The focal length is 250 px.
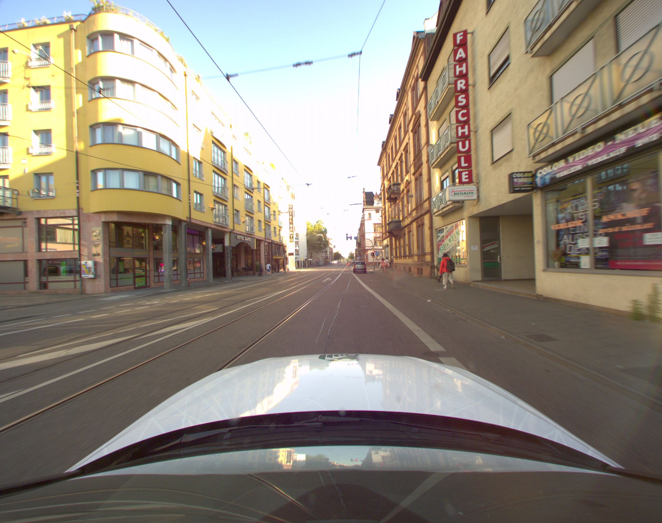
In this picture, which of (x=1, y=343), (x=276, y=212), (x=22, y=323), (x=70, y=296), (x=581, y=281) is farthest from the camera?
(x=276, y=212)

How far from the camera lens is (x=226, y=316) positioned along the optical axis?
8519 millimetres

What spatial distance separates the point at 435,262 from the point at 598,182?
994 cm

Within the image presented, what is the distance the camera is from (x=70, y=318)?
10.5 meters

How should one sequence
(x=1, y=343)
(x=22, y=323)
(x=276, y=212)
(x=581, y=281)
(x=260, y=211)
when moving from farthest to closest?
(x=276, y=212)
(x=260, y=211)
(x=22, y=323)
(x=1, y=343)
(x=581, y=281)

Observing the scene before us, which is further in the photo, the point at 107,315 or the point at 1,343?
the point at 107,315

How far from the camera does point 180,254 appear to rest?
22.3m

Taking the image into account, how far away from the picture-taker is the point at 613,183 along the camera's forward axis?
5643 mm

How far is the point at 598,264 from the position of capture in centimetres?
610

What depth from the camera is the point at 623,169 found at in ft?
18.4

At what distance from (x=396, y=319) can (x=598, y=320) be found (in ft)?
13.5

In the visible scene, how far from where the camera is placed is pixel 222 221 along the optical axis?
2400 cm

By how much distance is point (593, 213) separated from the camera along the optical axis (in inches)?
241

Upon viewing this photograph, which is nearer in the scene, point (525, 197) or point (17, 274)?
point (525, 197)

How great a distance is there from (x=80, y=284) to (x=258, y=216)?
2082 cm

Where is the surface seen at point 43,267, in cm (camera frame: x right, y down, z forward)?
(-1850, 44, 1565)

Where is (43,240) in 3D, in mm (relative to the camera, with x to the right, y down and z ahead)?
(-18845, -1244, 15972)

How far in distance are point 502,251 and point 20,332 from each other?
19.3 metres

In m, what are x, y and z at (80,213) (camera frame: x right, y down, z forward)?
(-15.81, -2.88, 15.37)

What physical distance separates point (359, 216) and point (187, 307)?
68933mm

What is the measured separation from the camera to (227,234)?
25.7 meters

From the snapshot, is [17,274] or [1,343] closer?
[1,343]

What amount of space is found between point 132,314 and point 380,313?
10.2m
